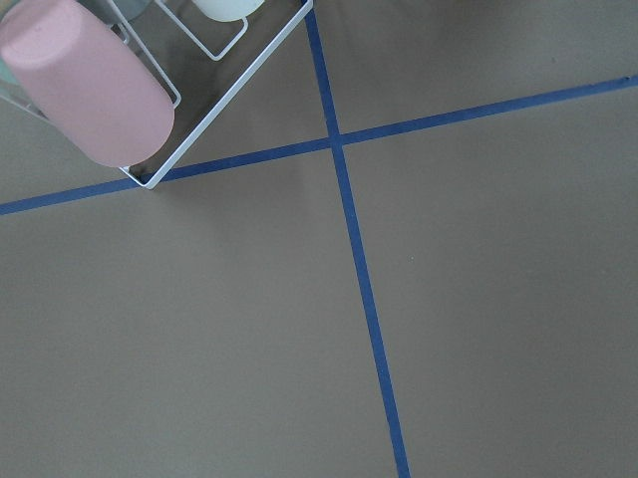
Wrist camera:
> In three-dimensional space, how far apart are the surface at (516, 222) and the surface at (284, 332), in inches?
The vector from the surface at (516, 222) to the surface at (284, 332) has a length of 8.8 in.
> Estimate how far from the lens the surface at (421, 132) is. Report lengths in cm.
The depth of the surface at (421, 132) is 41.0 cm.
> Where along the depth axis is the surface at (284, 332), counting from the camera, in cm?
Measured from the camera, the surface at (284, 332) is 40.3 cm away.
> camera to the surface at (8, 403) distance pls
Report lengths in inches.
In this image, the depth of the surface at (8, 403) is roughly 15.9 in.
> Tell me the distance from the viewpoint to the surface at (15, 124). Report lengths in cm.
In camera coordinates, the surface at (15, 124) has a depth of 41.6 cm.
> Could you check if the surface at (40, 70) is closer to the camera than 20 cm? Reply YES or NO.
NO
